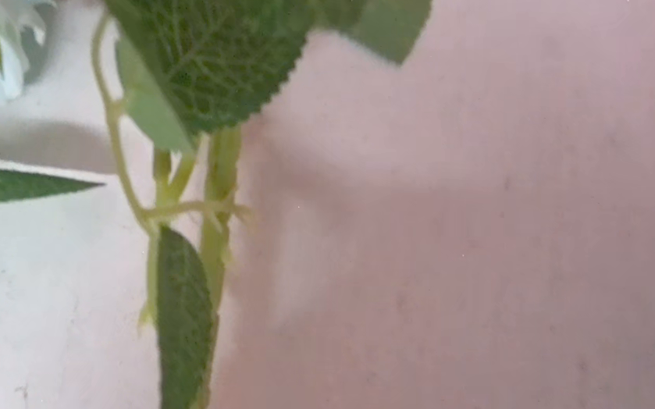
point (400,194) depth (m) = 0.127
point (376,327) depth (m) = 0.120
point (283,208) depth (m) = 0.122
